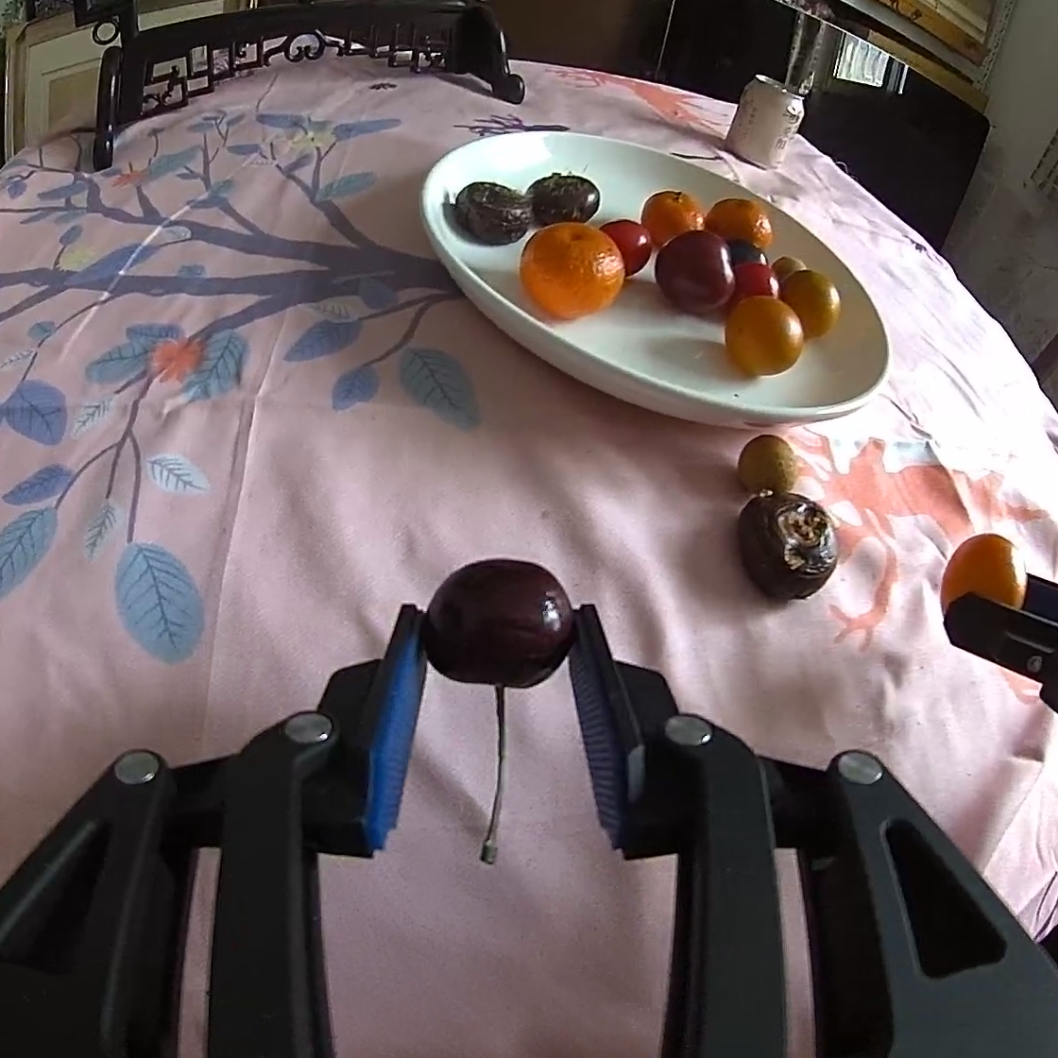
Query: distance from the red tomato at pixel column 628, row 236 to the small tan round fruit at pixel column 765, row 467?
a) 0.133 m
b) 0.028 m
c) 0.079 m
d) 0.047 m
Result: a)
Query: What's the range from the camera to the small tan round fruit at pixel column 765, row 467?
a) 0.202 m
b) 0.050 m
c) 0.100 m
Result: a)
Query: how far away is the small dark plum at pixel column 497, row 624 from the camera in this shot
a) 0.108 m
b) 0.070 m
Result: a)
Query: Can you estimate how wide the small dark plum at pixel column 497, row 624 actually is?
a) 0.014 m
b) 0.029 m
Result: b)
